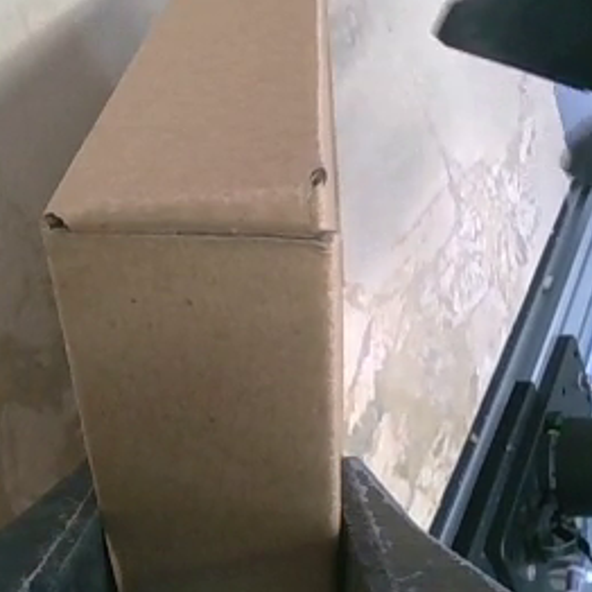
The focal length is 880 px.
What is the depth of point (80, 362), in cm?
10.0
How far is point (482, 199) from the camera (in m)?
0.523
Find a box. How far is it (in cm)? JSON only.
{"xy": [190, 242], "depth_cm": 9.3}
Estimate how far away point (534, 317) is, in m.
0.584
